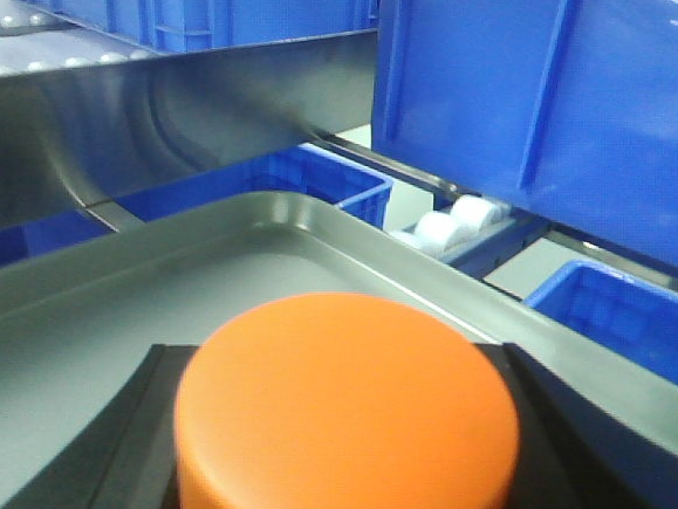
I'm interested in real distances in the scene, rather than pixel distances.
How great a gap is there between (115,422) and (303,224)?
0.715 ft

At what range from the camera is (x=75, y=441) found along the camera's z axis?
8.4 cm

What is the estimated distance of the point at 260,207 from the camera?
302 millimetres

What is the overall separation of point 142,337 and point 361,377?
16.5 cm

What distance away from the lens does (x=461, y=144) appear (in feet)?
1.191

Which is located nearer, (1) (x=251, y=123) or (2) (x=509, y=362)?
(2) (x=509, y=362)

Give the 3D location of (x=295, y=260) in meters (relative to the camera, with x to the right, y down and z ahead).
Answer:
(-0.020, 0.003, 0.280)

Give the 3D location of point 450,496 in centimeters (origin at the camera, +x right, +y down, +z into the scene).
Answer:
(1.2, 2.7, 6.6)

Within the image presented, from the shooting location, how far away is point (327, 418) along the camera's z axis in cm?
7.2

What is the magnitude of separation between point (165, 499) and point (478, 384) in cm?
4.3

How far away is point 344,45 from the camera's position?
50.5cm

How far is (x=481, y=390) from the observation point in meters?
0.080

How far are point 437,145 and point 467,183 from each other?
0.103ft

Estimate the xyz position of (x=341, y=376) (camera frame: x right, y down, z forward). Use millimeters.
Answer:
(0, 16, 79)

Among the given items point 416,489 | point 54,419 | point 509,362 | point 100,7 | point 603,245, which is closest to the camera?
point 416,489

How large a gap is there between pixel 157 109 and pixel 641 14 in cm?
29.4

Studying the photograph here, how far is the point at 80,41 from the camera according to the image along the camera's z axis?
2.122 ft

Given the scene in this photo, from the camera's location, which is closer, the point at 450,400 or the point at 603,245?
the point at 450,400

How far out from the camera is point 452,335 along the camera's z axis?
0.301 feet

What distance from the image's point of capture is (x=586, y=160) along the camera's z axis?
31.3 centimetres

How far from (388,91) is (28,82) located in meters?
0.213

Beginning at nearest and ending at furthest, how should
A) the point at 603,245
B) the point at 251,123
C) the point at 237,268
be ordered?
the point at 237,268 < the point at 603,245 < the point at 251,123
